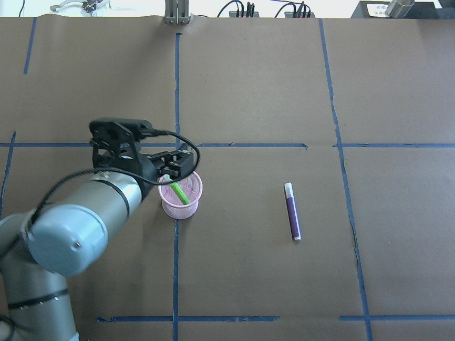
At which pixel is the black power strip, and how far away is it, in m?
(239, 12), 1.131 m
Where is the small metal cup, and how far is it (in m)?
(398, 9), 1.078 m
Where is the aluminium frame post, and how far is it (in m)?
(176, 11), 0.993 m
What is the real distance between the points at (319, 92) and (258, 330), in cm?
61.0
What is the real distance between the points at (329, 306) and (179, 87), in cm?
62.8
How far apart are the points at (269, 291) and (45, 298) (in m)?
0.485
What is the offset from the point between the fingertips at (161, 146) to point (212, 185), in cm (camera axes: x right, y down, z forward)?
10.7, 6.9, 18.5
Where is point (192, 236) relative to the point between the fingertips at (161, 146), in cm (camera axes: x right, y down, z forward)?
6.0, 18.5, 14.8
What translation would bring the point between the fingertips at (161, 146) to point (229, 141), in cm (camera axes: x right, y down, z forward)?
15.3, -3.8, 23.0
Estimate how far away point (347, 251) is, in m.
0.811
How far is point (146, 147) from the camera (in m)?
0.894
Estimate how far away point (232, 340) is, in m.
0.742
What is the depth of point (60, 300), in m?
0.470
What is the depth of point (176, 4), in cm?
97.0
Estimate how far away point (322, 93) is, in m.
0.954
